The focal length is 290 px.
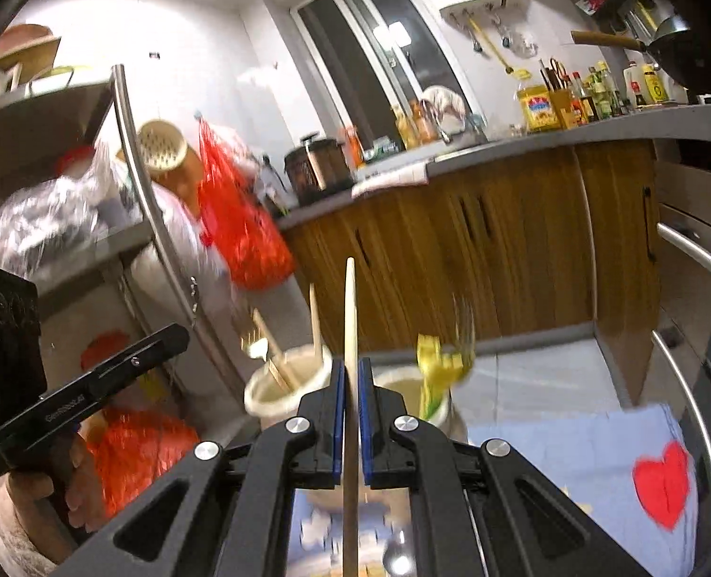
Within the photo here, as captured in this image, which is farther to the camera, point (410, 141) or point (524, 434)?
point (410, 141)

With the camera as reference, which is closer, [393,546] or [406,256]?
[393,546]

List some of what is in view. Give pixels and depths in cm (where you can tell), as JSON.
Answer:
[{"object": "wooden chopstick", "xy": [350, 309]}, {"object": "big spoon", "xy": [398, 563]}, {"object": "cream ceramic utensil holder", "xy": [288, 383], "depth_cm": 25.6}, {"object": "blue cartoon tablecloth", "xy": [584, 442]}]

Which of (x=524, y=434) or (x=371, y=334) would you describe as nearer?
(x=524, y=434)

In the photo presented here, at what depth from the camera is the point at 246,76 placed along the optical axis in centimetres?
118.5

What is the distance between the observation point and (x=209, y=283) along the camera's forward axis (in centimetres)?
73.7

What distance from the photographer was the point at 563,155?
0.68 m

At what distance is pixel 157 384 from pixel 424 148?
1.49 m

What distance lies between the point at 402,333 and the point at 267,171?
94.2 cm

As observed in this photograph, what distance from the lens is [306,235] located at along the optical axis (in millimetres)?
1170

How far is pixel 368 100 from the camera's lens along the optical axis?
1.46 meters

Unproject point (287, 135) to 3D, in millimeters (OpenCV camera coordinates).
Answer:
(-368, -851, 1420)

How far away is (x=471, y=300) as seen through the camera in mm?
1022

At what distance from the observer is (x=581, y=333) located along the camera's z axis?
34.85 inches

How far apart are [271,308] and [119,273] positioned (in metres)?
0.64

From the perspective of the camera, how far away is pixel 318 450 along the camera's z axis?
0.235ft

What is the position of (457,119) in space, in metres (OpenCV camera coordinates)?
(0.459, -0.761, 1.098)

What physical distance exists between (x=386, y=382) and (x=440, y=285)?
0.87 meters
